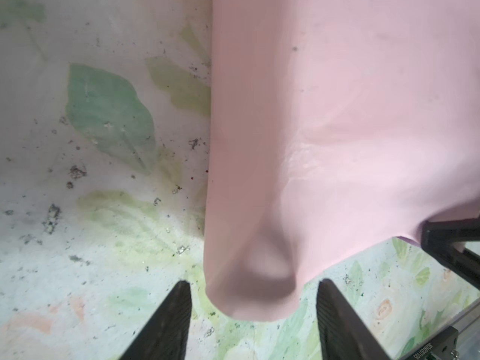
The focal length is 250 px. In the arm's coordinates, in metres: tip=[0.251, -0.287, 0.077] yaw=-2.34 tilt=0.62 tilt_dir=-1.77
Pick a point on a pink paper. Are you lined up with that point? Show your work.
Pink paper: pixel (363, 35)
Where the gripper would land if it went straight down: (195, 229)
Gap right in the image ≈ 0.025 m
Gap up in the image ≈ 0.086 m
Image right, in the arm's axes = (cos(yaw), sin(yaw)) = (cos(-2.34), sin(-2.34)) = (-0.696, -0.718)
Image up, in the arm's axes = (-sin(yaw), cos(yaw)) = (0.718, -0.696)
Move = gap right * image right + gap up * image up = 0.025 * (-0.696, -0.718) + 0.086 * (0.718, -0.696) = (0.044, -0.078) m
Goal = tip + move = (0.251, -0.287) + (0.044, -0.078) = (0.295, -0.365) m
Distance to move = sqrt(0.044^2 + (-0.078)^2) = 0.090 m
Lined up (within 0.02 m)? 0.090 >= 0.02, so no
